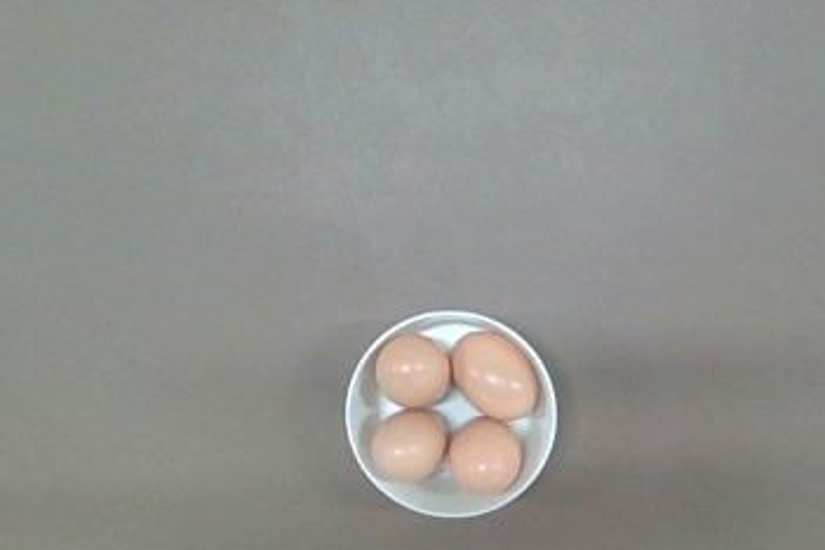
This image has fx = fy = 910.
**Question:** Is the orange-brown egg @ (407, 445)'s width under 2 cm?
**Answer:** no

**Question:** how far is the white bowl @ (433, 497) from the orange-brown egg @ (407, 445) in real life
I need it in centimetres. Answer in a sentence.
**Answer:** The direct distance between the orange-brown egg @ (407, 445) and the white bowl @ (433, 497) works out to 4 cm.

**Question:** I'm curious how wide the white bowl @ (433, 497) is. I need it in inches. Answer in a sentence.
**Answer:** Width-wise, the white bowl @ (433, 497) comes in at 5 in.

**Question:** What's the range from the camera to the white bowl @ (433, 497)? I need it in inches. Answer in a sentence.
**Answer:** In camera coordinates, the white bowl @ (433, 497) has a depth of 21 in.

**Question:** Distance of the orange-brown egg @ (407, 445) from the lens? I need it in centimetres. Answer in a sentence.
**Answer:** Looking through the camera, the orange-brown egg @ (407, 445) is about 51 cm away.

